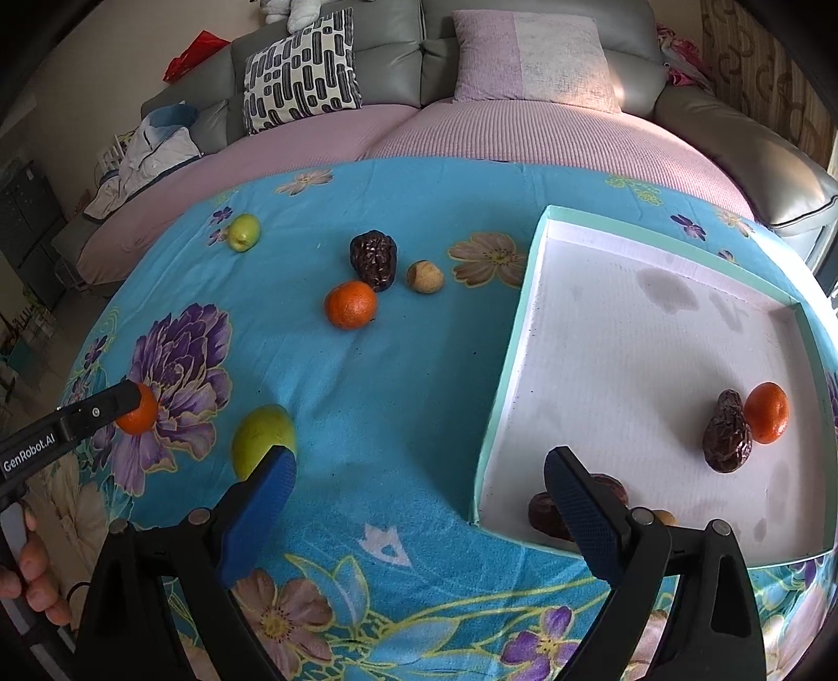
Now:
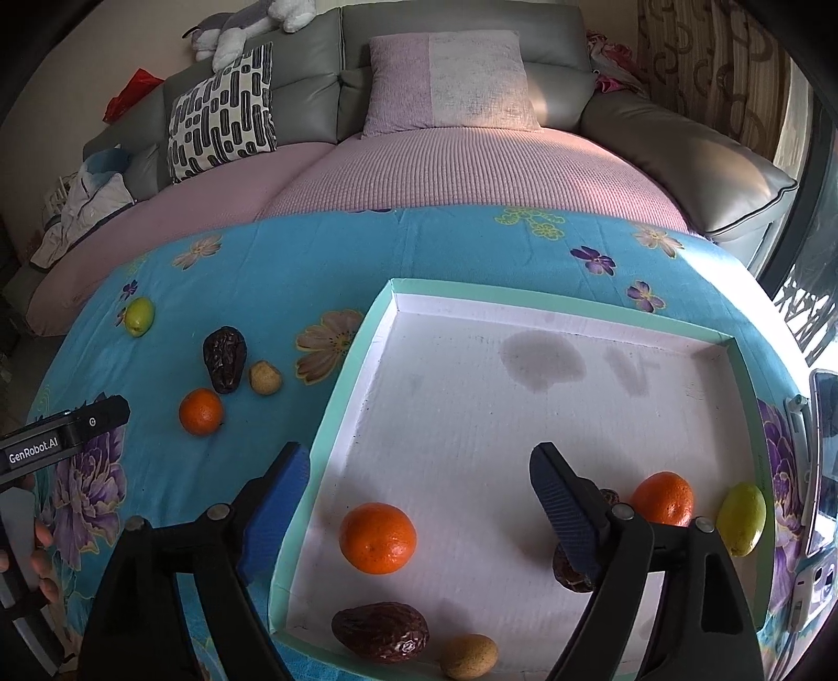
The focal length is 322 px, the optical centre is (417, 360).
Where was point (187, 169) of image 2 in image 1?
[266, 121]
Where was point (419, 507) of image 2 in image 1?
[597, 392]
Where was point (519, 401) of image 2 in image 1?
[657, 317]
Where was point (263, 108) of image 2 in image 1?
[347, 67]
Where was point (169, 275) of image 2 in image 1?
[274, 200]
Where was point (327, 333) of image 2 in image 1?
[479, 249]
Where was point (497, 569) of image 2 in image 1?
[661, 452]
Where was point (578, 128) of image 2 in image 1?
[652, 117]
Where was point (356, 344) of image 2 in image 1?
[533, 252]
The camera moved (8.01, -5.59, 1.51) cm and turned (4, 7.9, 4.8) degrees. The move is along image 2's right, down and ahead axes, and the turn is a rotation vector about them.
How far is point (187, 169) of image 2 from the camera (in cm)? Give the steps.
In image 1: (266, 121)
Lens distortion: too large to triangulate
Depth by eye ≈ 63.1 cm
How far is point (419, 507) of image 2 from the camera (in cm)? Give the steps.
In image 1: (597, 392)
Lens distortion: too large to triangulate
Depth by eye ≈ 15.9 cm
